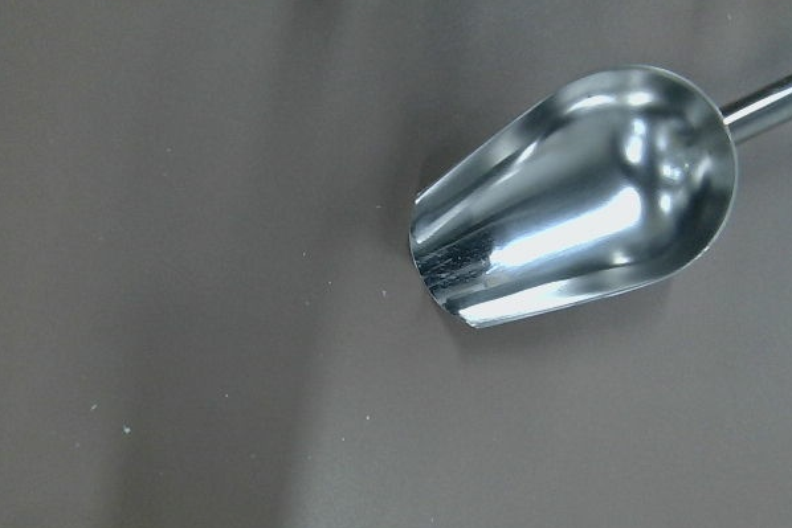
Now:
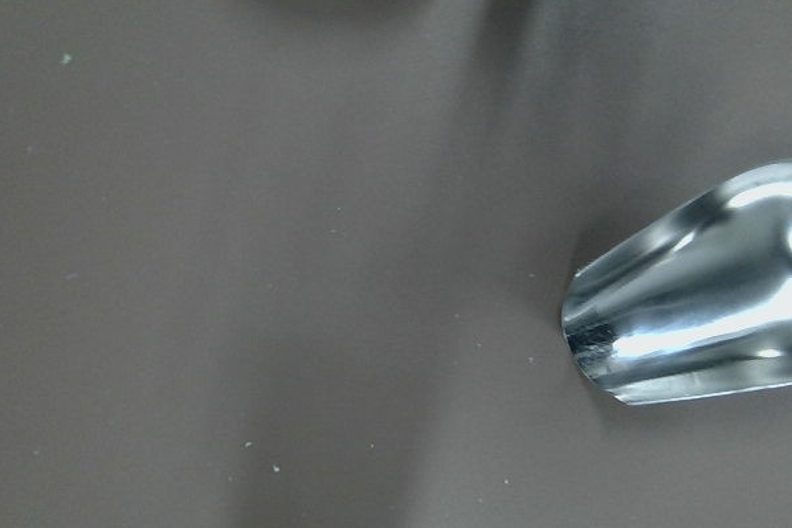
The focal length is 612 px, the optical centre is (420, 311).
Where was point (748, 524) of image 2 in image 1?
[608, 434]
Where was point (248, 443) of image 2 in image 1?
[93, 407]
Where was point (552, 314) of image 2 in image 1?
[401, 243]
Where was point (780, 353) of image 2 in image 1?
[625, 260]
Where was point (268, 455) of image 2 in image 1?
[116, 417]
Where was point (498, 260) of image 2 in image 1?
[342, 191]
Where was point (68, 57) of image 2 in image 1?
out of view
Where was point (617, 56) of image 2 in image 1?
out of view
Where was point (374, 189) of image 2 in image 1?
[203, 125]
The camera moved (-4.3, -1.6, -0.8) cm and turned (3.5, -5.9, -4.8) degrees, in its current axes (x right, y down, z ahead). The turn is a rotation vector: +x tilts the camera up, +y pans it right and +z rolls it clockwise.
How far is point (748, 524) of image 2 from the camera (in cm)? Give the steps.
Match in image 1: (608, 434)
Lens distortion: small
Corrected for the turn = (608, 434) rotated by (-3.5, 5.9, 4.8) degrees = (670, 498)
Parallax in x = 670 - 748 = -78 px
Pixels from centre = 670 - 420 = 250 px
Depth = (focal length * move right - pixels from centre * move ahead) / parallax = (612 * (-4.3) - 250 * (-0.8)) / (-78) = (-2631.6 - (-200)) / (-78) = -2431.6 / (-78) = 31.2 cm
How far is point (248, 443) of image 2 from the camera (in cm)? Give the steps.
Match in image 1: (93, 407)
Lens distortion: small
Corrected for the turn = (93, 407) rotated by (-3.5, 5.9, 4.8) degrees = (159, 416)
Parallax in x = 159 - 248 = -89 px
Pixels from centre = 159 - 420 = -261 px
Depth = (focal length * move right - pixels from centre * move ahead) / parallax = (612 * (-4.3) - (-261) * (-0.8)) / (-89) = (-2631.6 - 208.8) / (-89) = -2840.4 / (-89) = 31.9 cm
